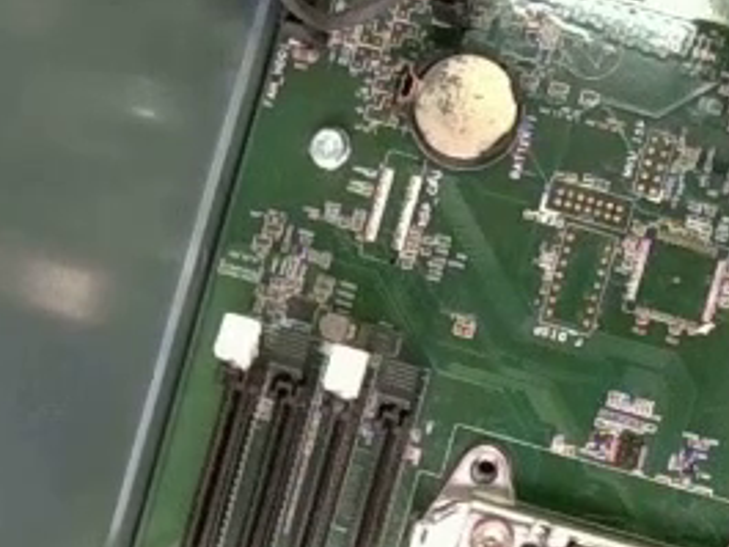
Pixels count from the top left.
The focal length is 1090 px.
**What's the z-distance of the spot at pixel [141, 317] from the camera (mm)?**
199 millimetres

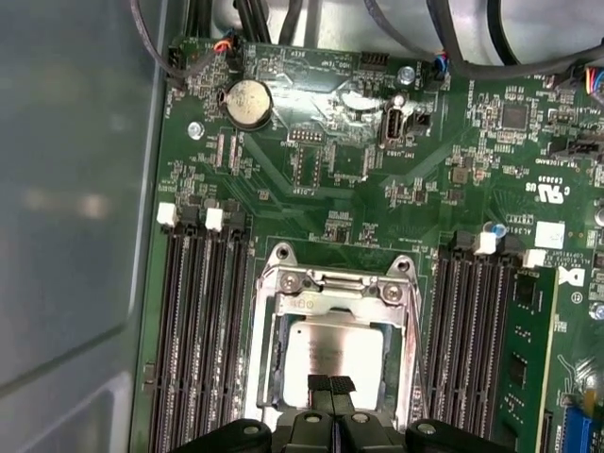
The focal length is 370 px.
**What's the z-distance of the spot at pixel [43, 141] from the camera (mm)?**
103 millimetres

